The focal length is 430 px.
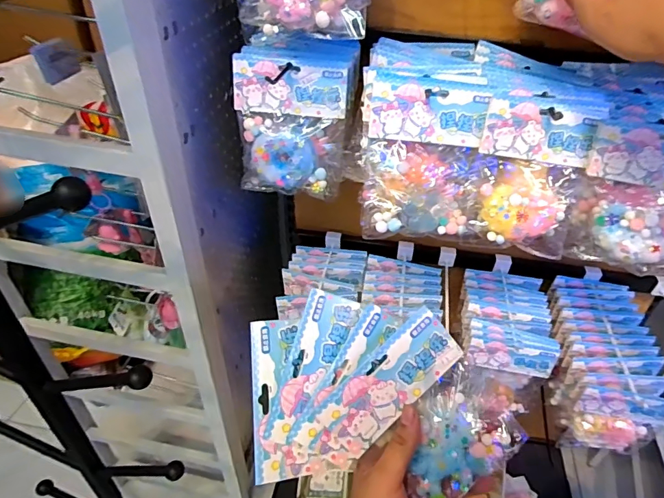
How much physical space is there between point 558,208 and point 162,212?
0.433 m

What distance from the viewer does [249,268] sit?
87.6 cm

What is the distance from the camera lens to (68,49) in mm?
545

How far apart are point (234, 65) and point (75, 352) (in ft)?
2.635

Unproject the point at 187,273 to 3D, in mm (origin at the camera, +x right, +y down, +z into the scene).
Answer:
(-176, 30, 550)

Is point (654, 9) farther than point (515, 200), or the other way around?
point (515, 200)

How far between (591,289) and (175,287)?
0.643m

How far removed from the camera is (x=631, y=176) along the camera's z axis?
42.2cm

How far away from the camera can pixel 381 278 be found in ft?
2.333

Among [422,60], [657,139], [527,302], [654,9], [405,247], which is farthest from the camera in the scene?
[405,247]

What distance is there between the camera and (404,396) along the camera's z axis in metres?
0.369

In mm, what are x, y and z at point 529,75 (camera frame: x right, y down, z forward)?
(224, -197, 478)

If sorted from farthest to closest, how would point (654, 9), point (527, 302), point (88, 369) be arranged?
point (88, 369)
point (527, 302)
point (654, 9)

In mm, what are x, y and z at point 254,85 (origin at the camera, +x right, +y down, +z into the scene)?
(-86, -183, 495)

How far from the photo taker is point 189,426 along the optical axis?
1.119 metres

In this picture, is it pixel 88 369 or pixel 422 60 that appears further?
pixel 88 369

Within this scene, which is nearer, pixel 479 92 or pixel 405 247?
pixel 479 92

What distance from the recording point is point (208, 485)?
1013 millimetres

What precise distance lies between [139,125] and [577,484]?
49.57 inches

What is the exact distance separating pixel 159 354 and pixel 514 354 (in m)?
0.547

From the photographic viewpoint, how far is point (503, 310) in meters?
0.664

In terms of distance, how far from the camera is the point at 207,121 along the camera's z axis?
24.50 inches

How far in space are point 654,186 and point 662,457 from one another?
2.479ft
